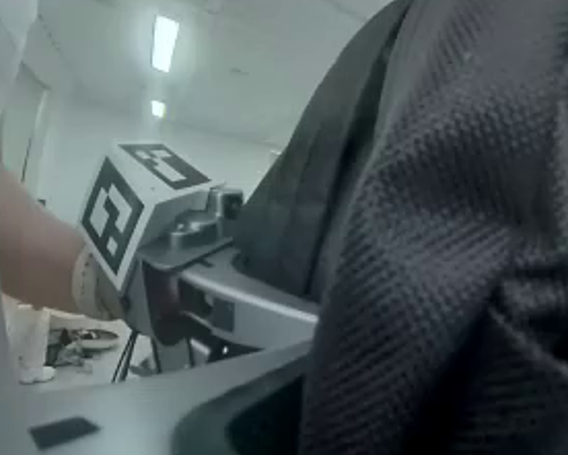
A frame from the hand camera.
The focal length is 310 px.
1. depth of the spot at pixel x=289, y=87
Report lengths in meters. No need to be exact.
3.5 metres
2. Tell me the distance between the camera and the spot at pixel x=324, y=66. Report lengths in meters. No need to be exact.
2.8 metres
3. Please report the distance between the lens and the spot at pixel x=202, y=38. Report lengths in meters. No need to be exact.
2.6 metres
4. Could you estimate how much farther the spot at pixel x=348, y=9 is from the camera than the spot at pixel x=494, y=190, in meters? No need to be exact.
1.7 metres
5. Distance from camera to the spot at pixel x=521, y=196: does it exceed 0.1 metres?
no
6. For this image, is the spot at pixel x=552, y=112 less than 0.1 metres away from the camera?
yes
